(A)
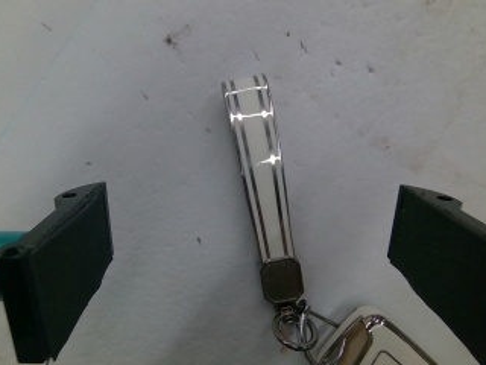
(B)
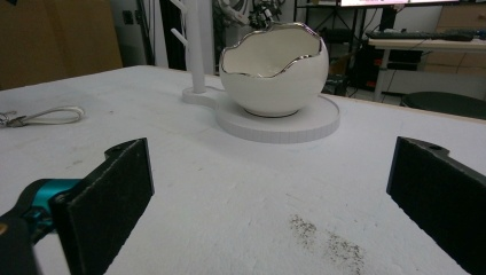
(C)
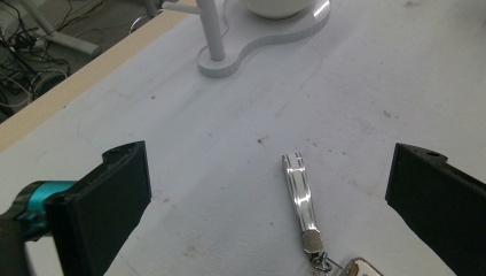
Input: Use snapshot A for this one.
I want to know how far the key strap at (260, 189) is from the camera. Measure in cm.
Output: roughly 13.3cm
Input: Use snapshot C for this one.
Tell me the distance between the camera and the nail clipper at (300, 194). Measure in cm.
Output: roughly 22.7cm
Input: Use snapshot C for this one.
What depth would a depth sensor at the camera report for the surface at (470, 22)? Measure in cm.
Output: roughly 35.2cm
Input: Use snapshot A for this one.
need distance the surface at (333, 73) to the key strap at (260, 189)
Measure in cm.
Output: roughly 6.0cm
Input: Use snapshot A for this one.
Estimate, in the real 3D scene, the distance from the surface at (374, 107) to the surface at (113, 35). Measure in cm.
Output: roughly 11.8cm
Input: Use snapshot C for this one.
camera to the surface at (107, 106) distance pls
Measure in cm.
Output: roughly 32.2cm
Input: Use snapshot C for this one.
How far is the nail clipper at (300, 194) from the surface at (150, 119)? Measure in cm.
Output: roughly 19.7cm
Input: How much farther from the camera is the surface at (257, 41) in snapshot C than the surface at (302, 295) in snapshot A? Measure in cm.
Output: 21.2cm
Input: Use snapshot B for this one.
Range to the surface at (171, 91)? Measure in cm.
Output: roughly 46.7cm
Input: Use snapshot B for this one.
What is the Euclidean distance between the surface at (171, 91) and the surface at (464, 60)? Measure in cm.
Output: roughly 223.1cm
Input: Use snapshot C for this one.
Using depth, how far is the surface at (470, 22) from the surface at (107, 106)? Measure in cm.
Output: roughly 51.5cm
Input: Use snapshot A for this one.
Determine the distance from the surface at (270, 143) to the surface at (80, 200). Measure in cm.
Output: roughly 7.6cm
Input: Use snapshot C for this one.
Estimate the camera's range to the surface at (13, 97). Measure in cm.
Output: roughly 139.6cm
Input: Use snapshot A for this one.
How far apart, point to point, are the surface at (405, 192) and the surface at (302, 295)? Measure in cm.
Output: roughly 6.5cm
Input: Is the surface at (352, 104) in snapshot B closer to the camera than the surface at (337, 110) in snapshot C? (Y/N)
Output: N
